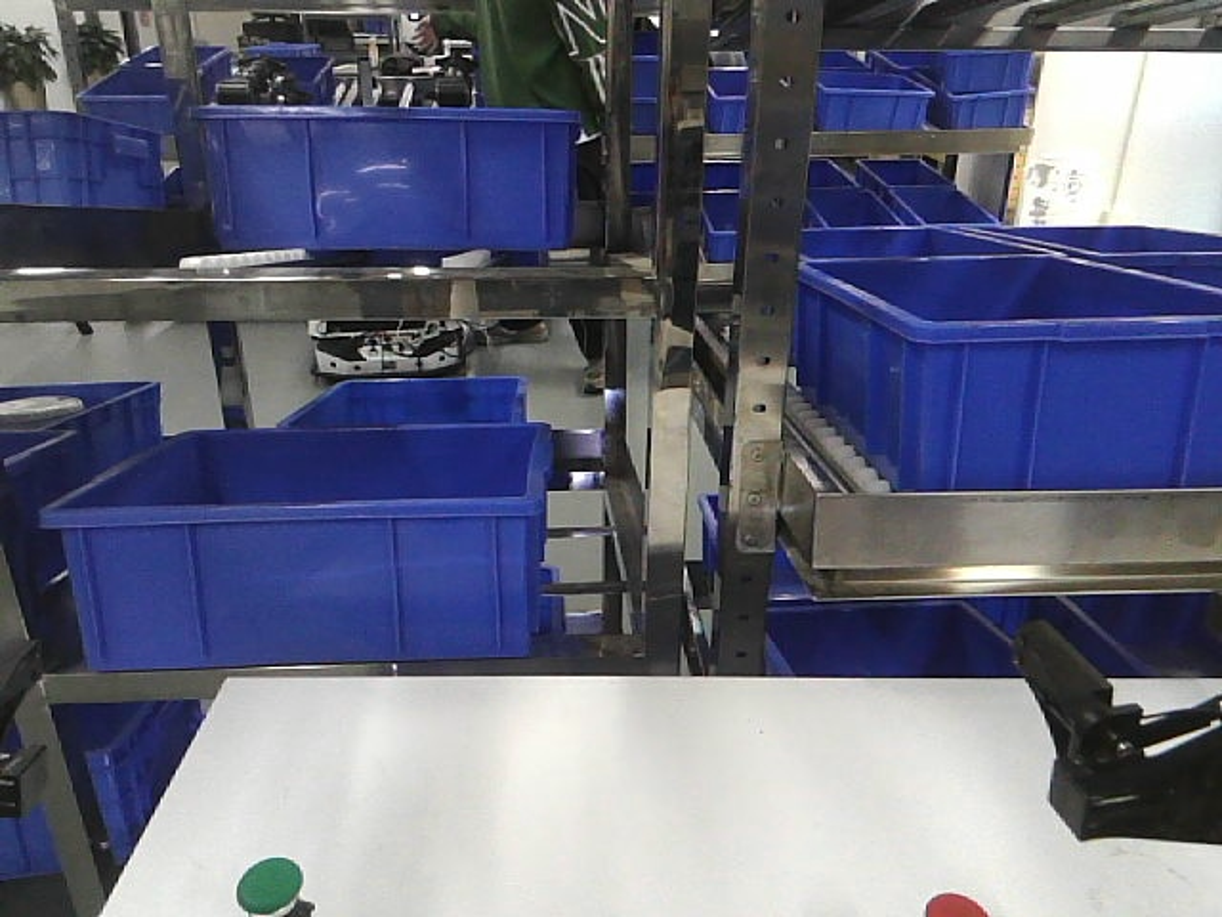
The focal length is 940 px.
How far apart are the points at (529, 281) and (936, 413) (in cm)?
37.0
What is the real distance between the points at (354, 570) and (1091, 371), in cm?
69.9
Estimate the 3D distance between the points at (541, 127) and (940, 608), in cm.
94.0
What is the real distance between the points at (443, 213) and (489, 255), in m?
0.081
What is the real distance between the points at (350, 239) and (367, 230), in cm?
2.6
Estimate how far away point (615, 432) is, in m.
1.734
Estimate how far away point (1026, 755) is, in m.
0.774
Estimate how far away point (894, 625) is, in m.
1.460
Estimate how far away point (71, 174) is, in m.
1.184
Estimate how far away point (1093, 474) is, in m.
0.831
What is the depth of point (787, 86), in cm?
78.6
